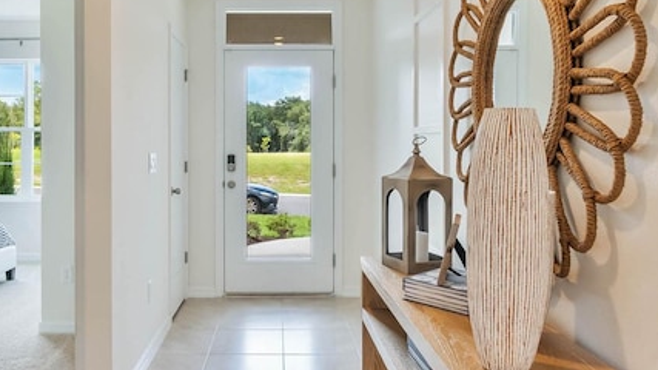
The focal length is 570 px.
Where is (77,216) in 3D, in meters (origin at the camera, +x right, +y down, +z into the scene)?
(-1.08, 0.14, 2.39)

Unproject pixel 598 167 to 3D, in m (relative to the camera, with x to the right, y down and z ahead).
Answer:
(0.61, -0.04, 1.35)

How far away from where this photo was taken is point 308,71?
455 cm

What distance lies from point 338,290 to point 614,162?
3.57 metres

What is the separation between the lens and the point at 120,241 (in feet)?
8.40

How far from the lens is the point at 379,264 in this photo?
2220 millimetres

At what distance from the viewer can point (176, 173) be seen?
158 inches

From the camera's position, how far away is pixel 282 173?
15.0 feet

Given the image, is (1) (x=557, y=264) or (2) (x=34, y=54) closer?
(1) (x=557, y=264)

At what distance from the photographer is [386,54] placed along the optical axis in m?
4.02

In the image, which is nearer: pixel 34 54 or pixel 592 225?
pixel 592 225

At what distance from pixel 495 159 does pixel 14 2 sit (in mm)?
5534

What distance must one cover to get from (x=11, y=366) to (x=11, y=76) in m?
4.13

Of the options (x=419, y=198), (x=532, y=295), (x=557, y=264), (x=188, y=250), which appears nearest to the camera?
(x=532, y=295)

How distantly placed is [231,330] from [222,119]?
167 centimetres

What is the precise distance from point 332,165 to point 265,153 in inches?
21.2

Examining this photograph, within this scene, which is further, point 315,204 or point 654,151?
point 315,204

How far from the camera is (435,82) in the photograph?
8.98 ft

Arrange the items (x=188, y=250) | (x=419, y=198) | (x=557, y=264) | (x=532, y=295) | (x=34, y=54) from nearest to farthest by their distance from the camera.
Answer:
(x=532, y=295) → (x=557, y=264) → (x=419, y=198) → (x=188, y=250) → (x=34, y=54)

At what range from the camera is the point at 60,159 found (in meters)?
3.57

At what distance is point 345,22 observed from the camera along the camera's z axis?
4563mm

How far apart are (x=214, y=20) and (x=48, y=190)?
184 centimetres

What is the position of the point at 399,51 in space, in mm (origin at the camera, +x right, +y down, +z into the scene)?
(427, -814, 3536)
